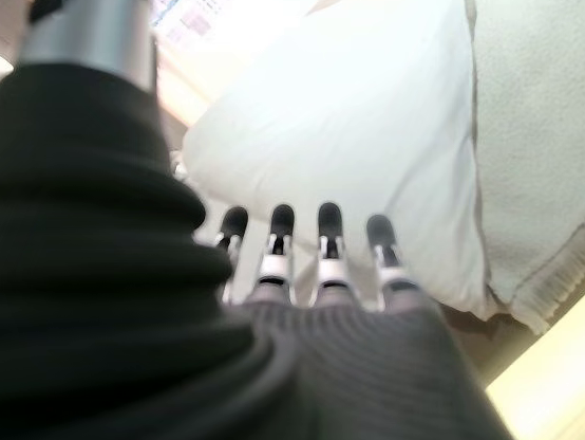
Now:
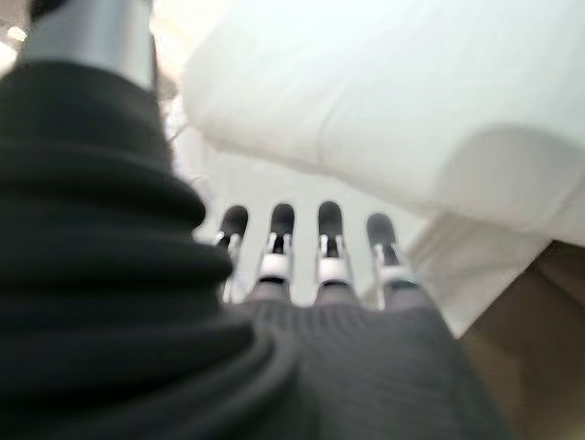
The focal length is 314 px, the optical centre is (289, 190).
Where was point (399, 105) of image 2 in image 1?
[301, 184]
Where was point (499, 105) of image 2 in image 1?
[347, 192]
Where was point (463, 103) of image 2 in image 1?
[330, 188]
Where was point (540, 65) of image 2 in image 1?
[369, 171]
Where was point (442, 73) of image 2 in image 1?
[325, 168]
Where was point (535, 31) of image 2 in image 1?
[371, 150]
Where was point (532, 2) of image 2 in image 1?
[374, 132]
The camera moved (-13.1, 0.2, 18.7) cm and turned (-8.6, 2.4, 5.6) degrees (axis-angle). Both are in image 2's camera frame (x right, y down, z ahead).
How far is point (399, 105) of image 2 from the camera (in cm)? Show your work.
In image 1: (301, 184)
Lens distortion: small
Corrected for the turn = (301, 184) rotated by (8.6, -2.4, -5.6) degrees = (285, 136)
Shift in x = 285 − 399 = -114 px
Pixels from centre = 285 − 289 = -4 px
Depth = (focal length × move right − pixels from centre × move ahead) ÷ shift = (314 × (-13.1) − (-4) × 18.7) ÷ (-114) = (-4113.4 − (-74.8)) ÷ (-114) = -4038.6 ÷ (-114) = 35.4 cm
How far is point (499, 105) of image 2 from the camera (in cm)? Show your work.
In image 1: (347, 192)
Lens distortion: small
Corrected for the turn = (347, 192) rotated by (8.6, -2.4, -5.6) degrees = (332, 140)
Shift in x = 332 − 499 = -167 px
Pixels from centre = 332 − 289 = 43 px
Depth = (focal length × move right − pixels from centre × move ahead) ÷ shift = (314 × (-13.1) − 43 × 18.7) ÷ (-167) = (-4113.4 − 804.1) ÷ (-167) = -4917.5 ÷ (-167) = 29.4 cm
